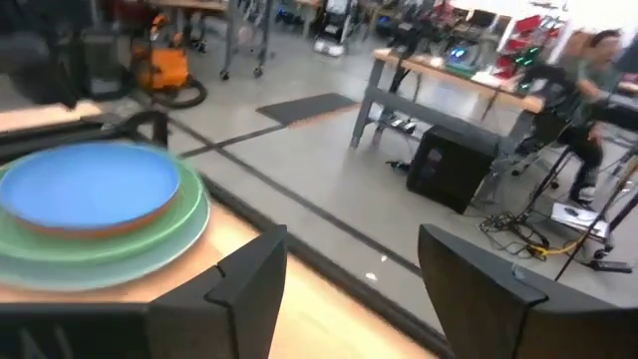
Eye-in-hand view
**Depth to the point at (226,161), please.**
2.22 metres.

**For the point at (465,79) and the point at (325,16), whose distance to the camera is larger?**
The point at (325,16).

**Which is closer to where the photo was taken from, the point at (439,317) or the point at (536,98)?**
The point at (439,317).

**What depth would a depth sensor at the camera report for the point at (563,131)?**
2.23 metres.

**Depth to the point at (50,268), please.**
0.34 metres.

**Next, the distance between the point at (465,79) and the point at (325,16).**
3.97 metres.

